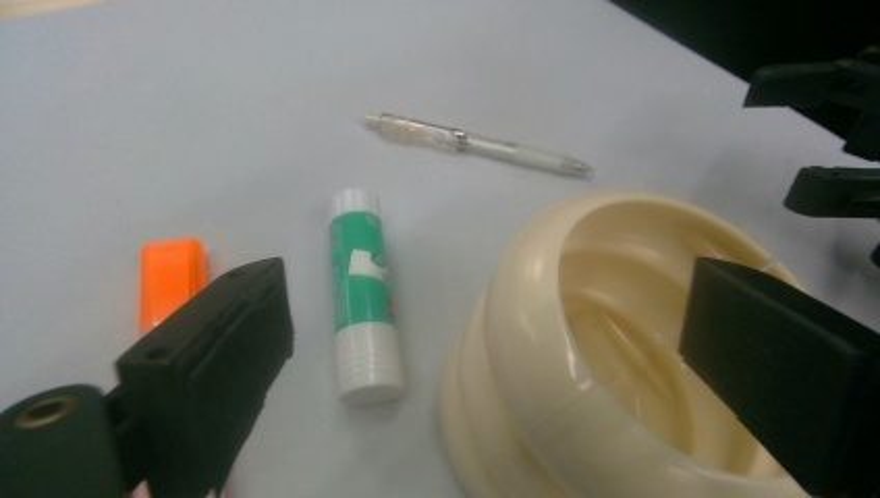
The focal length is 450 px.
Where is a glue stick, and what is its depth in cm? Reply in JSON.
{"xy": [358, 291], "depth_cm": 18.6}
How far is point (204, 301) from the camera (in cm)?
7.4
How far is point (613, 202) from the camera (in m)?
0.136
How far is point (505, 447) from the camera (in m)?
0.129
